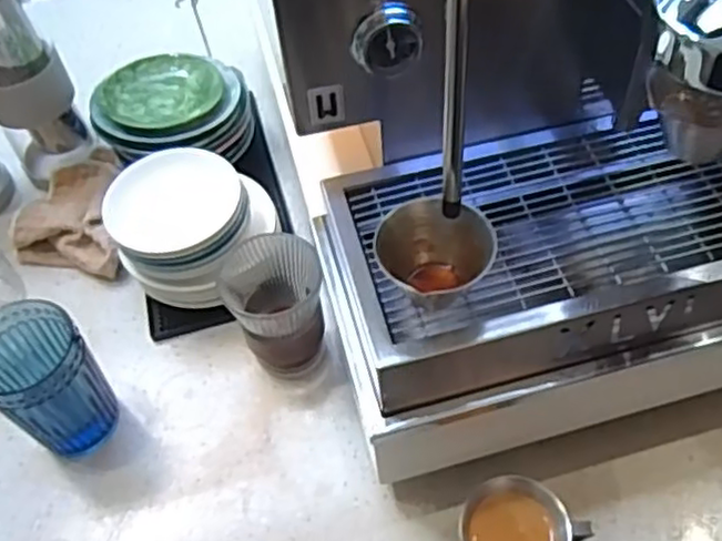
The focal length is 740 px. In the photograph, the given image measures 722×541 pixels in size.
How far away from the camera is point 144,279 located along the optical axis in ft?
2.170

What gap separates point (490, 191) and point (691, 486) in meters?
0.278

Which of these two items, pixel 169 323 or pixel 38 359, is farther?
pixel 169 323

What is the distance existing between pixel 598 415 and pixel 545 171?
200 mm

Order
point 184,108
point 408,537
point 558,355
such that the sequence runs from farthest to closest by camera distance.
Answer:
point 184,108 → point 408,537 → point 558,355

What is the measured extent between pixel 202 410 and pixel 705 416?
16.50 inches

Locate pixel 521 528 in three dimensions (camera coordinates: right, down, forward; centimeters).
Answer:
(11.5, 18.5, 52.6)

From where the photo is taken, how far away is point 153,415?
0.637 meters

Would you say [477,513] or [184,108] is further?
[184,108]

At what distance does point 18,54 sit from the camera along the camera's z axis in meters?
0.697

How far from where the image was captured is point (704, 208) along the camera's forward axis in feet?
1.699

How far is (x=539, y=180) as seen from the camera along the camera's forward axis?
54.6 centimetres

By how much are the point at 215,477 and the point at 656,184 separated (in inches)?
16.16

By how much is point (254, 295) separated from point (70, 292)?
0.676 feet

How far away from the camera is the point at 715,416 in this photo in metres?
0.591

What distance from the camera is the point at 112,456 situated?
24.33 inches

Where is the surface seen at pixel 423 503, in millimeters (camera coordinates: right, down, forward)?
(48, 181, 572)

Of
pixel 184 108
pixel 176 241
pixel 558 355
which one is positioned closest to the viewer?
pixel 558 355

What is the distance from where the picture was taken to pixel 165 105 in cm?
74.5

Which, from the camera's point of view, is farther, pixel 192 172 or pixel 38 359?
pixel 192 172

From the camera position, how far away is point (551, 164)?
554 mm

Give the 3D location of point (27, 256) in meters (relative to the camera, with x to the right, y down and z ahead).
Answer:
(-0.326, -0.014, 0.738)

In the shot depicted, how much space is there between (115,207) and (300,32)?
0.216m
